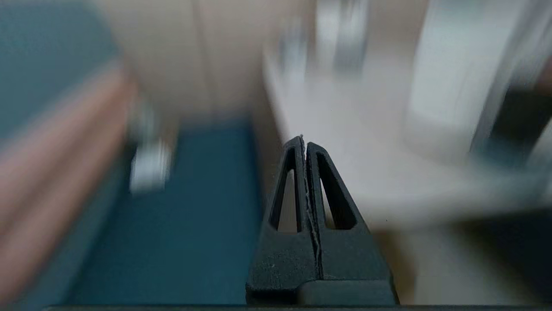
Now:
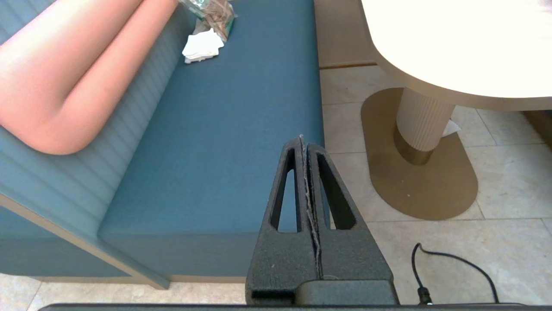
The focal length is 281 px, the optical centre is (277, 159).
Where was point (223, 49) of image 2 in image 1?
[168, 176]
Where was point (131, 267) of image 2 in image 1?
out of view
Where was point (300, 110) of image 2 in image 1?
[245, 230]
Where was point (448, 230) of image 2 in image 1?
out of view
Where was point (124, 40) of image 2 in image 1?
[69, 184]
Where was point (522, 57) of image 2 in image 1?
[400, 183]
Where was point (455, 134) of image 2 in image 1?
[386, 227]
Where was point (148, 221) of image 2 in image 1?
out of view
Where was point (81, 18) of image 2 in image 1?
[26, 172]
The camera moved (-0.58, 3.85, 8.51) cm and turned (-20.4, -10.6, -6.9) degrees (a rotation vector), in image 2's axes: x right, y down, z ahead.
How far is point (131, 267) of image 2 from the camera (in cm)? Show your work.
Same point in image 1: out of view, so can't triangulate
Depth: about 84.6 cm
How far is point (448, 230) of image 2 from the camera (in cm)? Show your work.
Same point in image 1: out of view, so can't triangulate
Depth: about 96.1 cm
